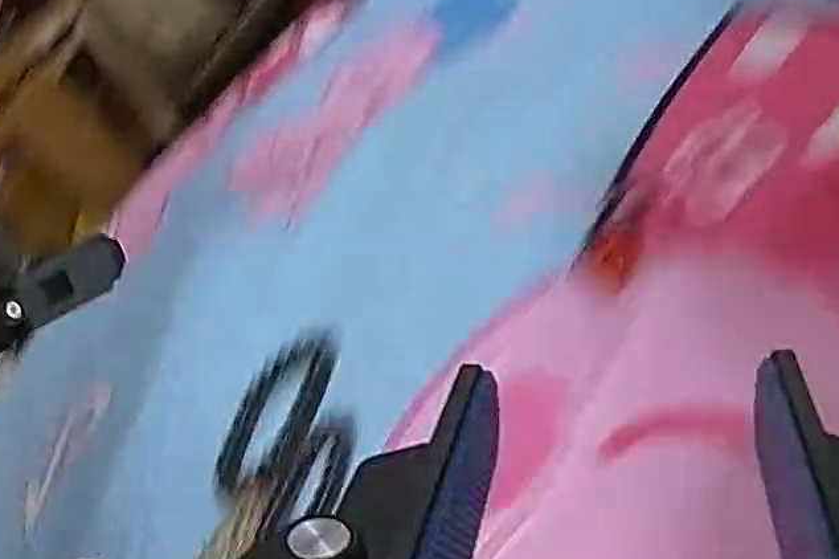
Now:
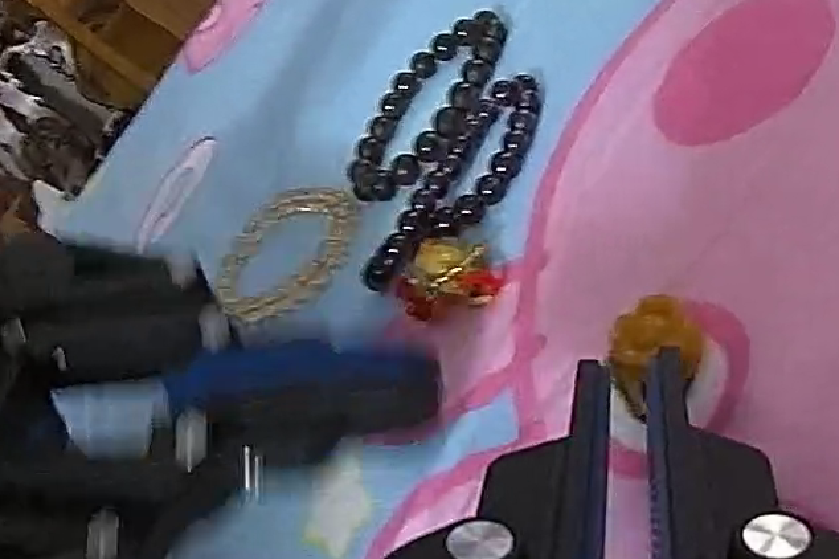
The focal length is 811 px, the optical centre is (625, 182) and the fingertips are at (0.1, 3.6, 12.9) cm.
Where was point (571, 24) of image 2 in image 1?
[386, 359]
